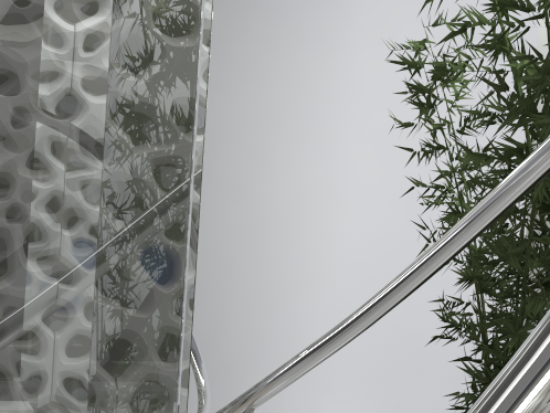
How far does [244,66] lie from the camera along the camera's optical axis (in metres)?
8.79

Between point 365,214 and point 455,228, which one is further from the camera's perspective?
point 365,214

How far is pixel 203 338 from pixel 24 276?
7.32 meters

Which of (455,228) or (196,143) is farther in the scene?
(455,228)

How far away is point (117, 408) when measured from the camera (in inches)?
55.7

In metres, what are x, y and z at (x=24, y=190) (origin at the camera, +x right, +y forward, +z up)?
(-0.34, 1.38, 0.02)

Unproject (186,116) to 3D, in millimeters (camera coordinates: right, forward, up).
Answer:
(-130, 1458, 132)

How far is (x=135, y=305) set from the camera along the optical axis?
1.43 meters

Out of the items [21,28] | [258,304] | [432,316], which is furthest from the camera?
[432,316]

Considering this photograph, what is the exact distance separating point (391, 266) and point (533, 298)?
5.60 meters

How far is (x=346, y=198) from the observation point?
9.09m

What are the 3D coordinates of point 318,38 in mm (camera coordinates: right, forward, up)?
(404, 9040, 1542)

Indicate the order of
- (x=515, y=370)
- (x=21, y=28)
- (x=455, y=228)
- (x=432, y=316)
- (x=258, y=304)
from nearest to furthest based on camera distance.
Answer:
(x=515, y=370) < (x=21, y=28) < (x=455, y=228) < (x=258, y=304) < (x=432, y=316)

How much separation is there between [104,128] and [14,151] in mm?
127

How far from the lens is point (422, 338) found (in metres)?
9.33

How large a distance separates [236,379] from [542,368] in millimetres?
8275

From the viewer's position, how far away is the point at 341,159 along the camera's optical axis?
9.09m

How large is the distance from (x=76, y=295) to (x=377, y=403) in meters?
8.04

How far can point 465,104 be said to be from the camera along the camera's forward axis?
9541 mm

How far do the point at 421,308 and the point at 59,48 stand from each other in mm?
8199

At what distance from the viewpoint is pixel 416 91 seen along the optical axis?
5015mm

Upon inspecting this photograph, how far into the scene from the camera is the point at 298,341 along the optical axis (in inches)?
351

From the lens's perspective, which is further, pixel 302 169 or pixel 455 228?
pixel 302 169
